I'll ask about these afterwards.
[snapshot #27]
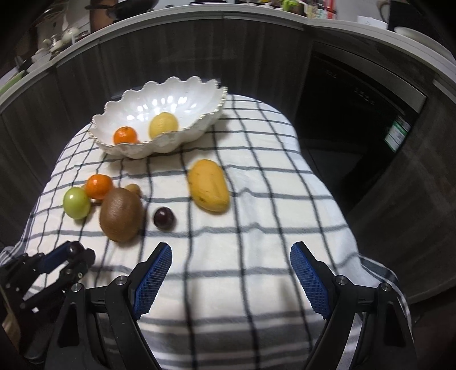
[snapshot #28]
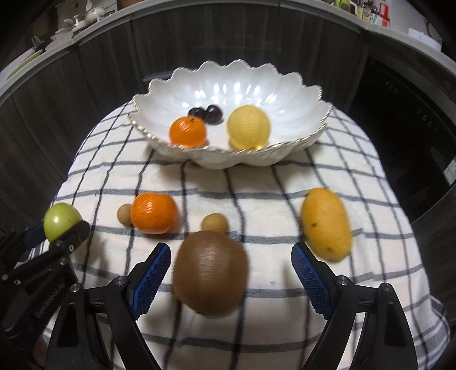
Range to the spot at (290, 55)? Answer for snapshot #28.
20.0 inches.
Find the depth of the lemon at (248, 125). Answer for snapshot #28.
7.2 inches.
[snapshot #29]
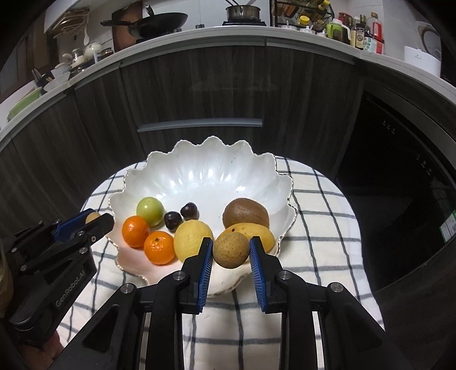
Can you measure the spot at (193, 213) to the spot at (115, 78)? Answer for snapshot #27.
34.8 inches.
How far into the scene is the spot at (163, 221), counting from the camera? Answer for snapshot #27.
7.5 inches.
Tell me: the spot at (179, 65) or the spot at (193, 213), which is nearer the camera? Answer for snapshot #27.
The spot at (193, 213).
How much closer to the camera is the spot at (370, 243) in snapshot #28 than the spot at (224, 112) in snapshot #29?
19.8 inches.
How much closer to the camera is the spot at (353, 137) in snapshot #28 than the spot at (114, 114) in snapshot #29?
15.2 inches.
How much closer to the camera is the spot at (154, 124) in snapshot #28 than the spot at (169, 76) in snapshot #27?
16.8 inches.
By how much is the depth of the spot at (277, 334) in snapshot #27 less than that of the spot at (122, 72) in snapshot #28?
17.0 inches.
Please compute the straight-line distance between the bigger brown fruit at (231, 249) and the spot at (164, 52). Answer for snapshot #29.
28.2 inches.
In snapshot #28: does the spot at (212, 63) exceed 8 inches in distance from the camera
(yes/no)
Yes.
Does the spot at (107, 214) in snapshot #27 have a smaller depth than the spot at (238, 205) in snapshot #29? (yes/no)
Yes.
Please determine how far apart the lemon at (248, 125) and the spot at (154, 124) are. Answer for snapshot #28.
5.4 inches.
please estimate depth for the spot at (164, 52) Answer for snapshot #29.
18.1 inches.
